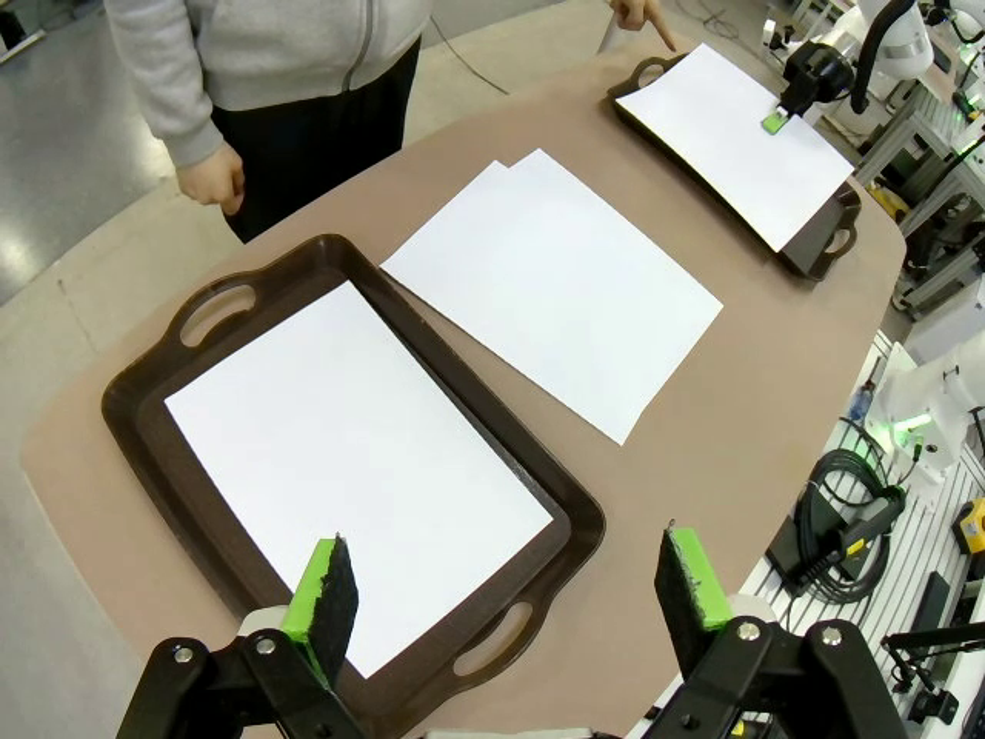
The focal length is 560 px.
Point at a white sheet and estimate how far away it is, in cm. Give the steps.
Position in the image: (528, 260)
Edge pixels: (451, 202), (674, 368)
Apparent size = √((674 - 451)² + (368 - 202)²) = 278 px
Real size ≈ 30.2 cm
Depth = focal length · real size / apparent size = 560 · 30.2 / 278 = 60.8 cm
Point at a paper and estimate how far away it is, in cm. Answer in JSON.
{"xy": [319, 430], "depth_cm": 46.4}
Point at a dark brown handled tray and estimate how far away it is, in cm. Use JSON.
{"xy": [388, 701], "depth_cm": 39.1}
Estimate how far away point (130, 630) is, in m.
0.37
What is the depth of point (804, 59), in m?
0.62
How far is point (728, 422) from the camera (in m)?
0.56
